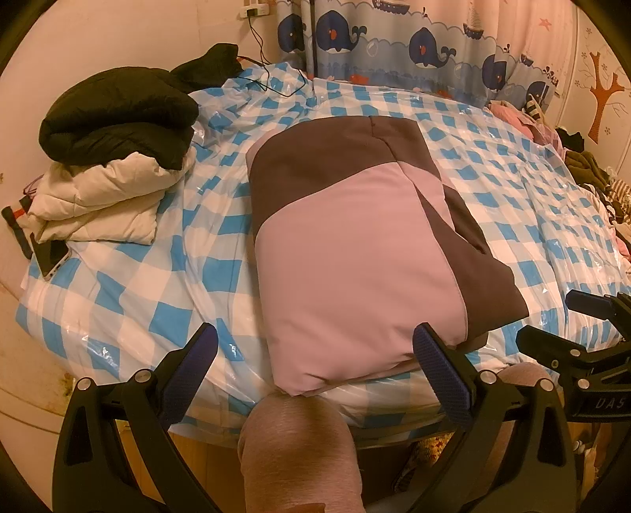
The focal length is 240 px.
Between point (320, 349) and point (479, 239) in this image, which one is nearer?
point (320, 349)

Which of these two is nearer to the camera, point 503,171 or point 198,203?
point 198,203

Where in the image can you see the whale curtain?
(414,43)

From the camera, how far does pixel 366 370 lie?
0.604 feet

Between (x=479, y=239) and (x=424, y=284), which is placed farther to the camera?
(x=479, y=239)

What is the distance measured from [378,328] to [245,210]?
1.093 ft

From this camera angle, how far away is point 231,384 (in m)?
0.257

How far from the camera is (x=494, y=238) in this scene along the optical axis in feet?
1.309

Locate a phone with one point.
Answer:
[49,257]

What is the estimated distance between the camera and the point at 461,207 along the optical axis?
28.8cm

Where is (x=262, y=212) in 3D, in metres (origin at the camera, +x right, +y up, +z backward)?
(-0.059, 0.054, -0.287)

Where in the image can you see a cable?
(283, 94)

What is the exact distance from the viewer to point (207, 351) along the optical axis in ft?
0.315

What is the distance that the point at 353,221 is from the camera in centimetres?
22.6

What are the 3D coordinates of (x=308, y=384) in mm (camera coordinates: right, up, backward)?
(-3, -108, -189)

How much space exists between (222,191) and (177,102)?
210 mm

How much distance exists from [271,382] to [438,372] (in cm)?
22.6

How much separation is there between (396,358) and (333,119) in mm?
301

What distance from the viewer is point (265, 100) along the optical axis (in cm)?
68.6

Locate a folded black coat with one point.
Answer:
[118,118]

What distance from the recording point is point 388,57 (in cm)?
82.7
